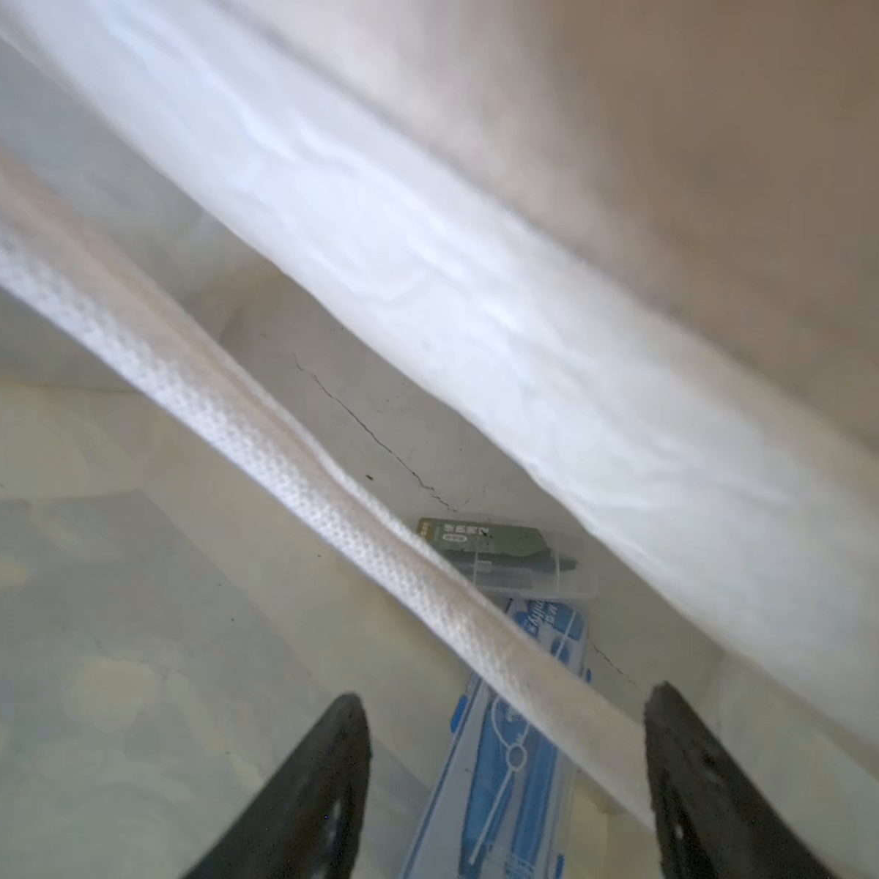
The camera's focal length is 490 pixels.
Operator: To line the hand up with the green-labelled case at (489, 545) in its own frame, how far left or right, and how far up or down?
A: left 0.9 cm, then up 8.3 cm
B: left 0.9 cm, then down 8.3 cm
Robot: B
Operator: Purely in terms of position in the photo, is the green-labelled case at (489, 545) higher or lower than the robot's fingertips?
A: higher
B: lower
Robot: A
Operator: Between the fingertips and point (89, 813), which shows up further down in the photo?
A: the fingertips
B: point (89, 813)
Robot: B
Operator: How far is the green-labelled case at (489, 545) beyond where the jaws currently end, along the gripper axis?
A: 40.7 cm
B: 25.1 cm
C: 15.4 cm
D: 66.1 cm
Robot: C
